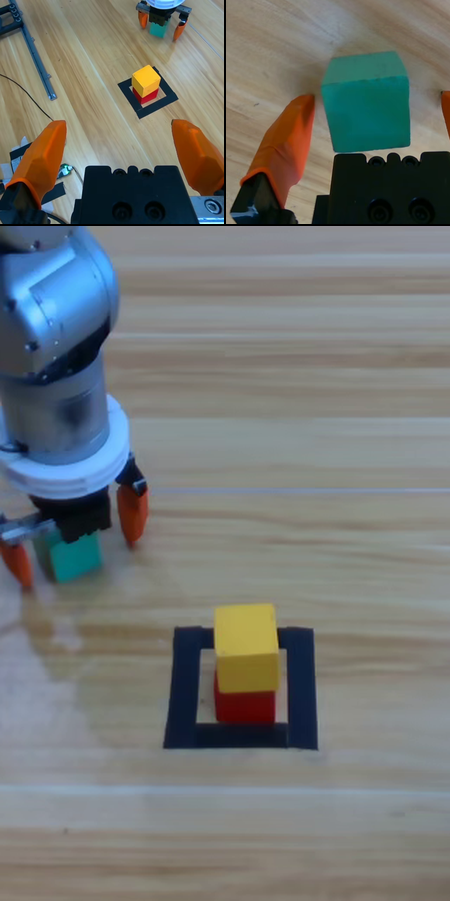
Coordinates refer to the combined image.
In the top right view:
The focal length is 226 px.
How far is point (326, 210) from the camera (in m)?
0.070
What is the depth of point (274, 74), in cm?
14.1
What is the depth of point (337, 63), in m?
0.126
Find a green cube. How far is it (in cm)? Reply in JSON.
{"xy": [366, 100], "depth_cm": 10.4}
